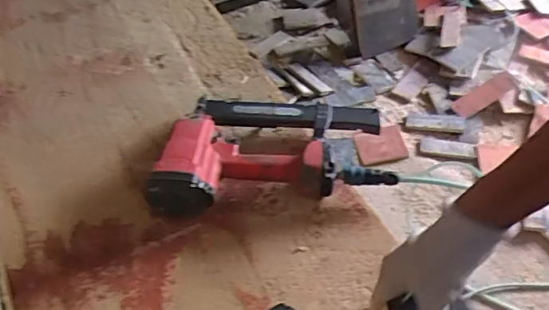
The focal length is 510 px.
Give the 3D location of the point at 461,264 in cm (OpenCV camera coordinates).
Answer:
(16.2, 9.5, 44.2)

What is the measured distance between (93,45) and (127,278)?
1.742 feet

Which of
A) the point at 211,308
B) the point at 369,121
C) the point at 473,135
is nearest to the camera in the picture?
the point at 211,308

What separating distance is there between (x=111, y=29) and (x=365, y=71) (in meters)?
1.211

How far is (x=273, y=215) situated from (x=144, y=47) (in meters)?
0.460

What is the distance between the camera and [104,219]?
73.6cm

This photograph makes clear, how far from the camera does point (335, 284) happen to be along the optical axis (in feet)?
2.126

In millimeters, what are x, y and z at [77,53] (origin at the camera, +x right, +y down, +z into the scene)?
(-383, -198, 996)

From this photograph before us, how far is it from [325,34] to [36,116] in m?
1.523

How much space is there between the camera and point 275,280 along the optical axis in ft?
2.145

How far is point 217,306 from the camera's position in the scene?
2.083 ft

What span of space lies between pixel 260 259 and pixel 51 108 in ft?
1.565

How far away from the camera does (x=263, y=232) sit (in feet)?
2.329

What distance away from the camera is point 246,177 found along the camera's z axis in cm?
73.4

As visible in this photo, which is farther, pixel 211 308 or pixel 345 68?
pixel 345 68

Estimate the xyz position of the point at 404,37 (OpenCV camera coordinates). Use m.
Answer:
(0.557, -0.499, 2.183)

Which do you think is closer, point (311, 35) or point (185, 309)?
point (185, 309)

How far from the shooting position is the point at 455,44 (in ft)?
6.596

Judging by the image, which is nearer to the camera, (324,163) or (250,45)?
(324,163)

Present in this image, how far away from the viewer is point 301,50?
2.099m

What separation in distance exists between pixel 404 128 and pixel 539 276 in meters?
0.638

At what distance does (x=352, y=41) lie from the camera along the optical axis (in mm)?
2230

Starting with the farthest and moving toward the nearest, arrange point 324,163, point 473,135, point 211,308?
point 473,135
point 324,163
point 211,308
